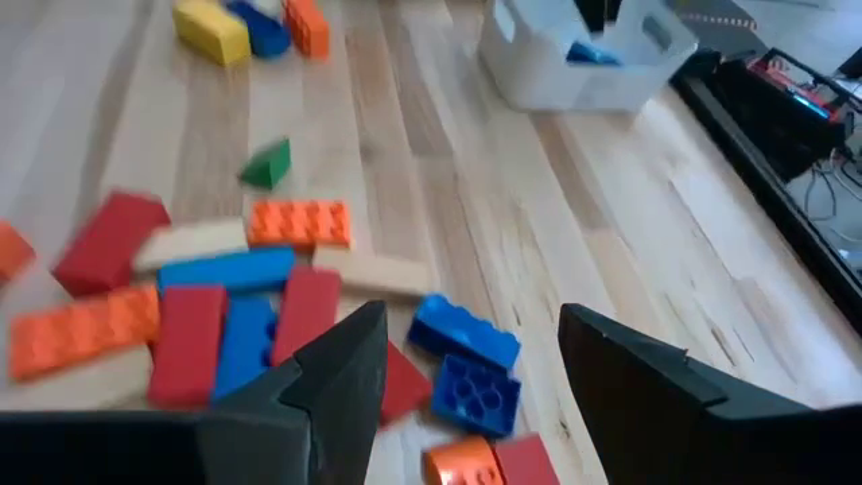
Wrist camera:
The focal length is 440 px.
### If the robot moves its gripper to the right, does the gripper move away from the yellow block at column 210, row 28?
yes

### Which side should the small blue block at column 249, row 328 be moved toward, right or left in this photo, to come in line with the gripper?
right

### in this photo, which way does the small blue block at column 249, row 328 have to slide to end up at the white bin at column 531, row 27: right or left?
right

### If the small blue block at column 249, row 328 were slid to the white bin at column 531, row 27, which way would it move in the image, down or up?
up

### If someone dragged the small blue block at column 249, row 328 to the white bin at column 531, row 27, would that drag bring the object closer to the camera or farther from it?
farther

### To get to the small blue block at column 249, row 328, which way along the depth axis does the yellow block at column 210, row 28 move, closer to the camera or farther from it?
closer

